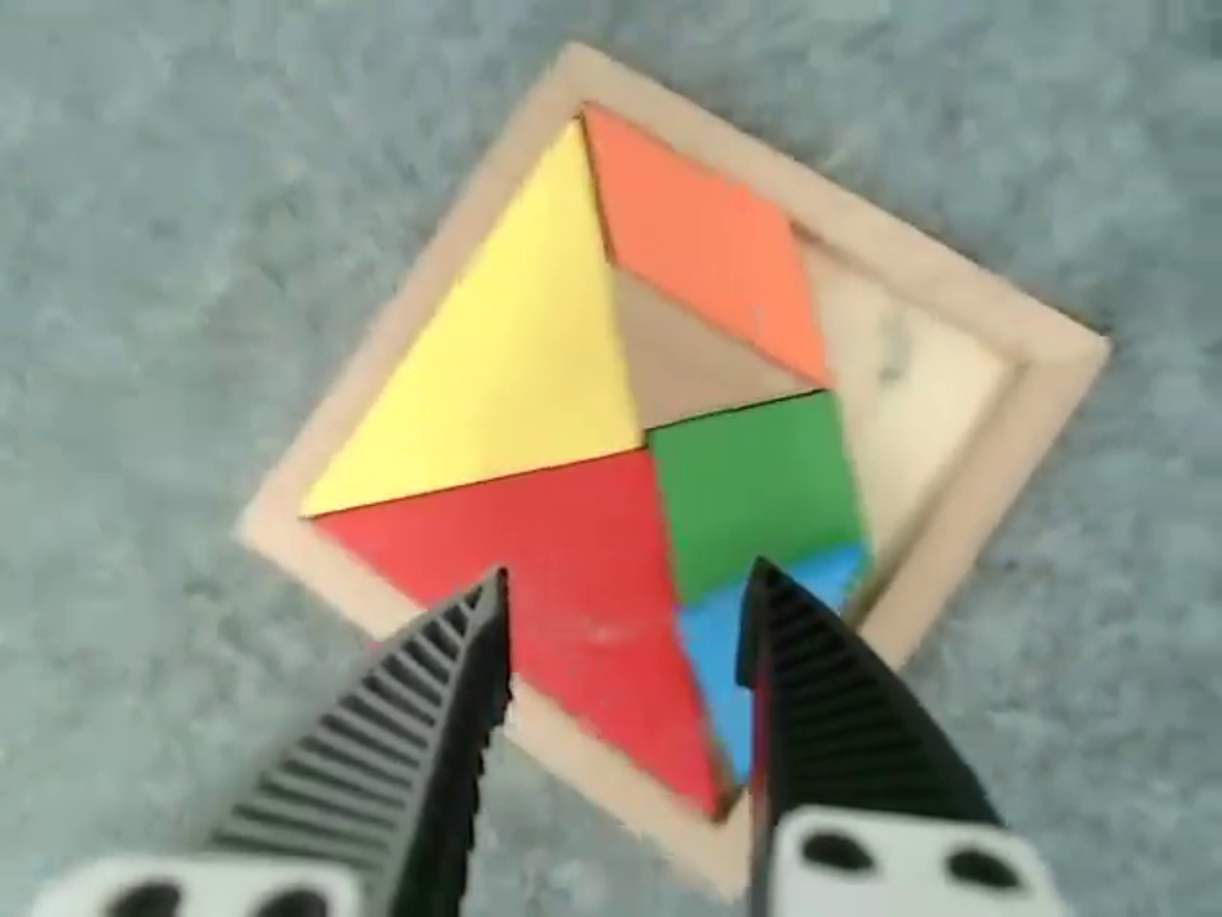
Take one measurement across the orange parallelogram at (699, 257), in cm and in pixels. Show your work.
Actual size ≈ 2.5 cm
Edge pixels: (673, 299), (746, 187)
Apparent size = sqrt((746 - 673)^2 + (299 - 187)^2) = 134 px
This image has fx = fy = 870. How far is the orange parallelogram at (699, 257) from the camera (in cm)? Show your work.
Depth = focal length * actual size / apparent size = 870 * 2.5 / 134 = 16.2 cm
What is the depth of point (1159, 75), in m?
0.16
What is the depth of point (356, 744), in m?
0.09
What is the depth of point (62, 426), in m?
0.18
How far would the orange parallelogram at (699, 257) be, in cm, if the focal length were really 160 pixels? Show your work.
Depth = focal length * actual size / apparent size = 160 * 2.5 / 134 = 3.0 cm
